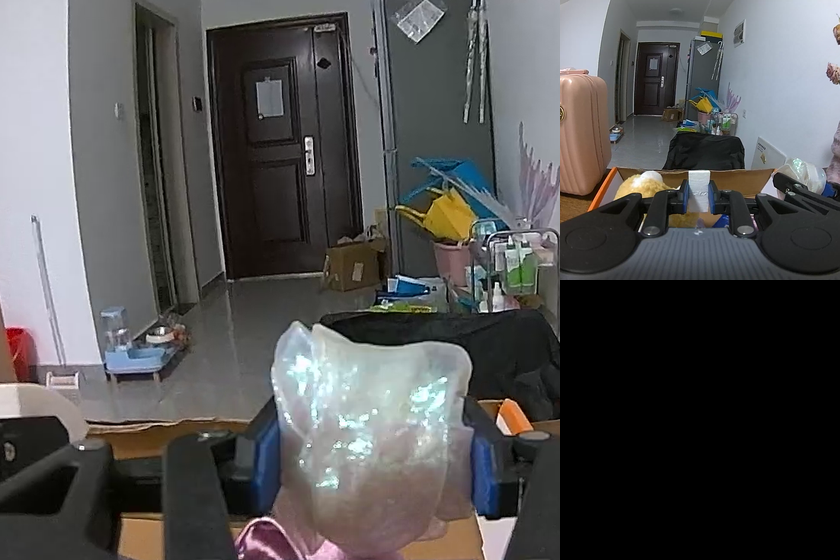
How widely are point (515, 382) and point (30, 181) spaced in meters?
2.40

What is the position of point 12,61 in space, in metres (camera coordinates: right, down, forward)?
(-1.365, -1.055, 2.447)

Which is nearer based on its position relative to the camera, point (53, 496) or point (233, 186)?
point (53, 496)

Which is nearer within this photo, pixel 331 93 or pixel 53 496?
pixel 53 496

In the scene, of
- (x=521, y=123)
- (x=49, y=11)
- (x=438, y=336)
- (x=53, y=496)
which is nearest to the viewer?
(x=53, y=496)

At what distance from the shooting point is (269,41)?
4.38m

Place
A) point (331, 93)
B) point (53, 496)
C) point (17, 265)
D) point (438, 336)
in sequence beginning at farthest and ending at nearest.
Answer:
point (331, 93) → point (17, 265) → point (438, 336) → point (53, 496)

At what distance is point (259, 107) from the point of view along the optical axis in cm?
452.0

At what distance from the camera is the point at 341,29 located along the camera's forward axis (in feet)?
14.00

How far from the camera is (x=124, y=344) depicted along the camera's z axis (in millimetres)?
2842

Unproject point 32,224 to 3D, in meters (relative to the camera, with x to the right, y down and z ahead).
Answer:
(-1.228, -0.262, 2.609)

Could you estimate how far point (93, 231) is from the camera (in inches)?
107.72

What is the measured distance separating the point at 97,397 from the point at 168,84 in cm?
228.4

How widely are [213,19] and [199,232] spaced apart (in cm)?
179.5

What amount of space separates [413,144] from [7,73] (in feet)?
6.82

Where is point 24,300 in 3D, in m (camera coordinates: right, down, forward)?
(-1.319, 0.105, 2.709)

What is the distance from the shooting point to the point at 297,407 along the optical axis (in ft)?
0.39

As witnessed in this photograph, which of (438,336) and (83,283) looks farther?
(83,283)

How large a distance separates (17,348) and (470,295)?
220.6 cm

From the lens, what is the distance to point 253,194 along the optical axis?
15.339 feet

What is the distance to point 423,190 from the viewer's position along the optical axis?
2518 mm

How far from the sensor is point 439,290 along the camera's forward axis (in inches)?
101.89

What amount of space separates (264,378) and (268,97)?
268.7cm
